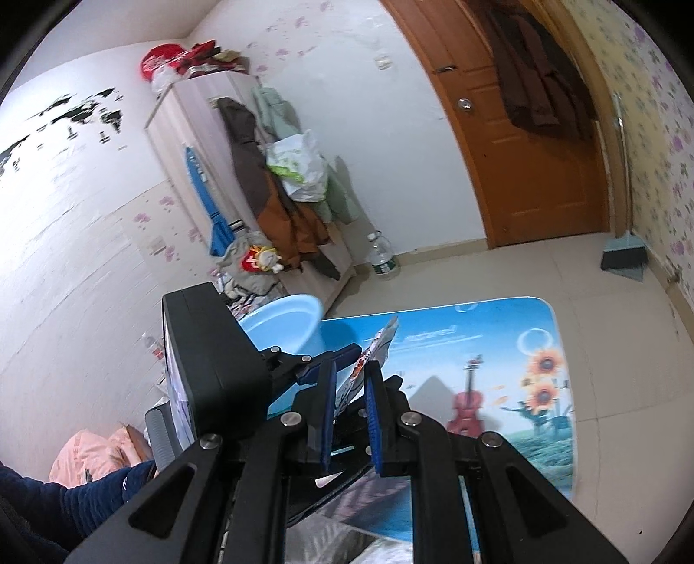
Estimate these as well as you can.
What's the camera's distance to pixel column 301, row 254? 130.5 centimetres, roughly.
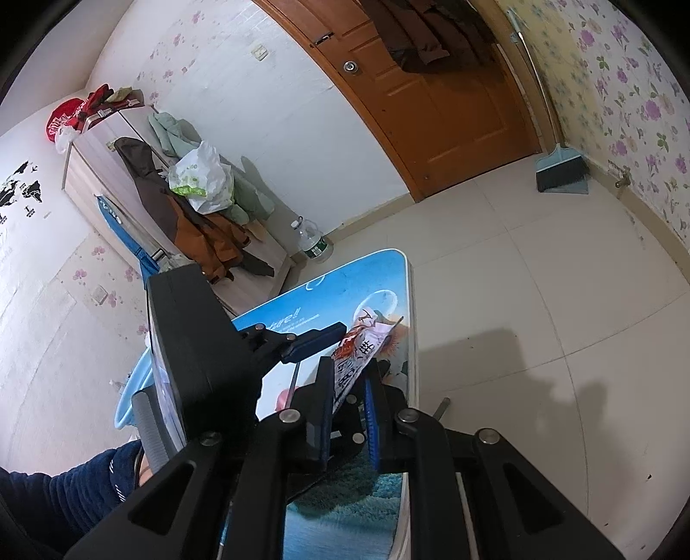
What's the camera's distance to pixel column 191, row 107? 113.1 centimetres, roughly.
